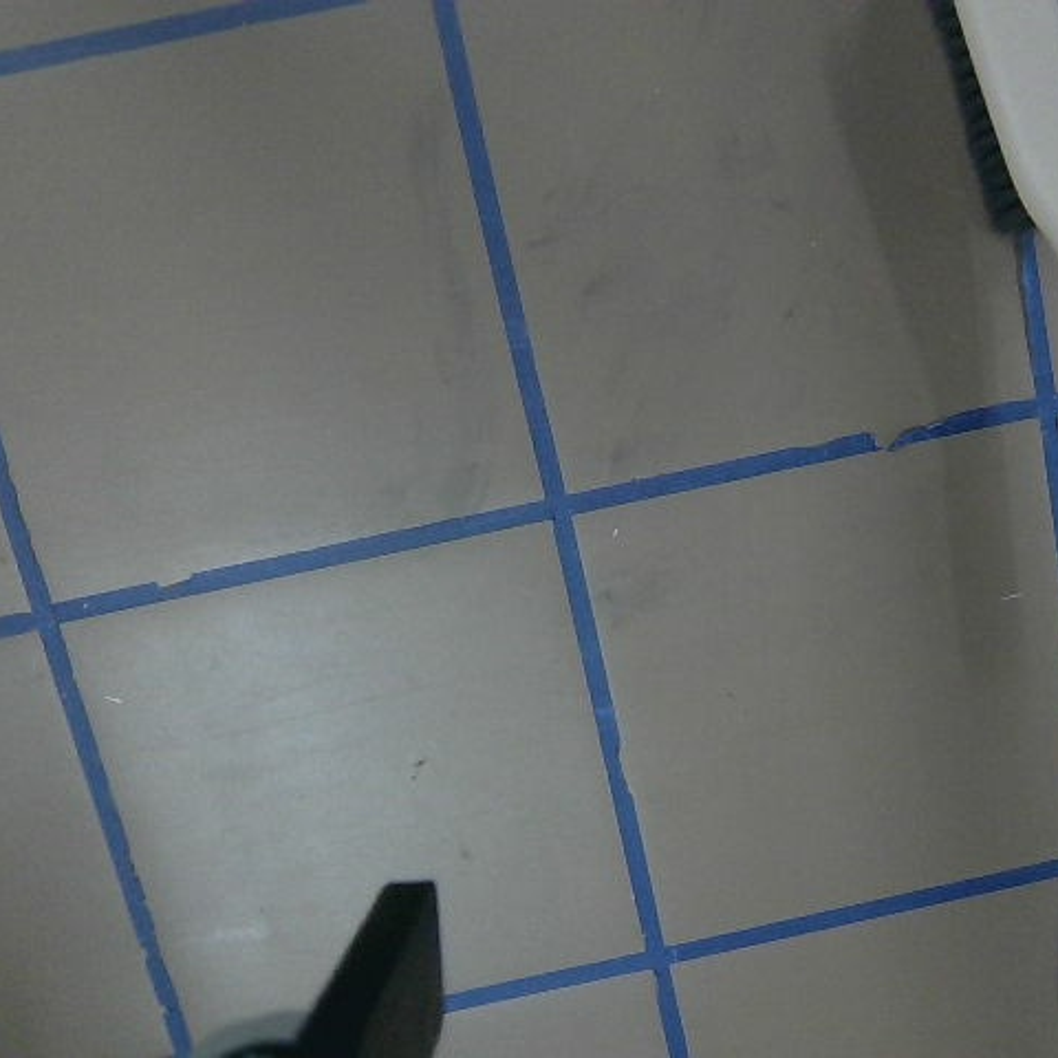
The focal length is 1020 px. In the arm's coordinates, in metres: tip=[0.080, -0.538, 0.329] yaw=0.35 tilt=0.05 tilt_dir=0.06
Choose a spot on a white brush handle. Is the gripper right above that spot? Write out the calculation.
White brush handle: at (1015, 38)
Going straight down, the gripper lands at: (664, 577)
Offset right in the image ≈ 0.142 m
Offset up in the image ≈ 0.225 m
Image right, in the arm's axes = (cos(yaw), sin(yaw)) = (cos(0.35), sin(0.35)) = (0.939, 0.343)
Image up, in the arm's axes = (-sin(yaw), cos(yaw)) = (-0.343, 0.939)
Move = offset right × image right + offset up × image up = 0.142 × (0.939, 0.343) + 0.225 × (-0.343, 0.939) = (0.056, 0.260) m
New position = tip + move = (0.080, -0.538) + (0.056, 0.260) = (0.136, -0.278) m
Length of the move = √(0.056² + 0.260²) = 0.266 m
Lined up (within 0.02 m)? 0.266 ≥ 0.02, so no
